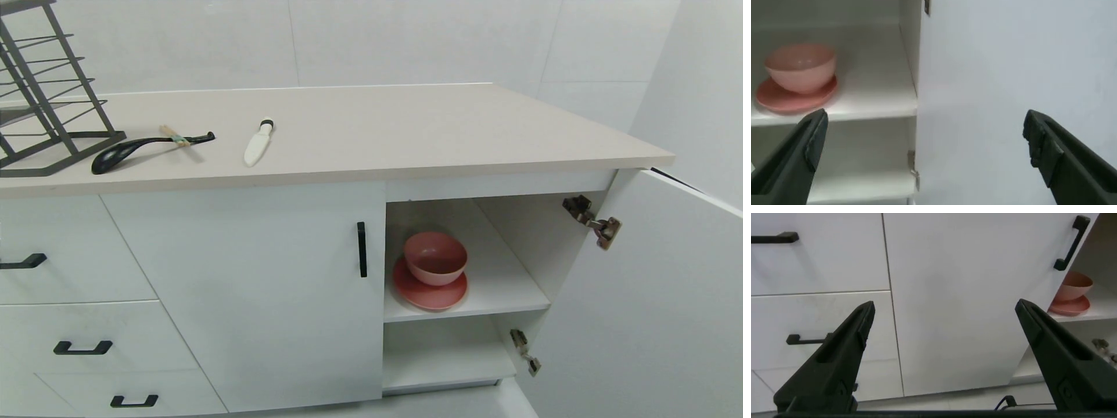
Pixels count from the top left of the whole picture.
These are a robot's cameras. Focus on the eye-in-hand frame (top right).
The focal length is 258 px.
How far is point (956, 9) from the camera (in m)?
0.282
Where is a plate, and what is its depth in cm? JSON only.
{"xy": [788, 97], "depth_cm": 51.3}
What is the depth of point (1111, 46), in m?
0.128
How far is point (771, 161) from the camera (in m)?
0.086
